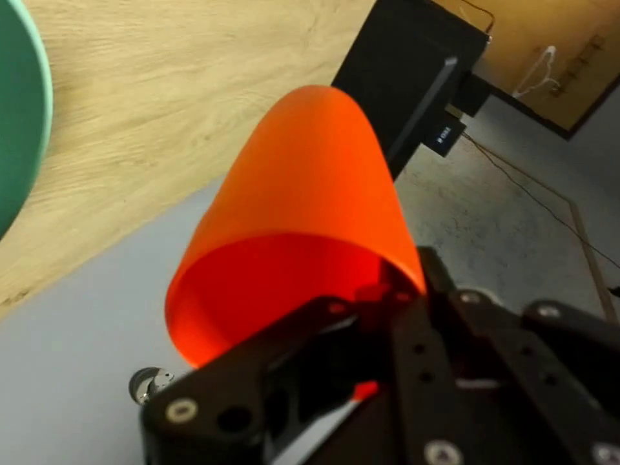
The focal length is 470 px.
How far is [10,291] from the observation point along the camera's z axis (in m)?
0.34

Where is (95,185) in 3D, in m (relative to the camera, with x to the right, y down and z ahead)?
(-0.161, -0.035, 0.357)

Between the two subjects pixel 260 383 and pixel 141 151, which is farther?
pixel 141 151

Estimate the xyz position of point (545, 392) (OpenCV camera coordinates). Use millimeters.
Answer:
(42, 28, 84)

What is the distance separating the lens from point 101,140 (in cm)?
33.0

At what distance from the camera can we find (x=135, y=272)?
1.582ft

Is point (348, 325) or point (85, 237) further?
point (85, 237)

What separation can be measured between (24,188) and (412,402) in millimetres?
160

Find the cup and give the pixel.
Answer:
(310, 175)

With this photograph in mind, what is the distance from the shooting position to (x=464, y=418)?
0.08 metres

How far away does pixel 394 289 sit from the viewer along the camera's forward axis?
13.5 cm

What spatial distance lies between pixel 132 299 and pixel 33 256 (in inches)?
5.73

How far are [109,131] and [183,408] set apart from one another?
0.29 m

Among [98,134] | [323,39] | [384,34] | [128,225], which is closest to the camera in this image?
[98,134]

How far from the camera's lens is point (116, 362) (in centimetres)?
44.0

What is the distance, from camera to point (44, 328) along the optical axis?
0.40 m

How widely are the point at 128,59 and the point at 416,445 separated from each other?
0.30m

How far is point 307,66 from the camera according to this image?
2.239ft
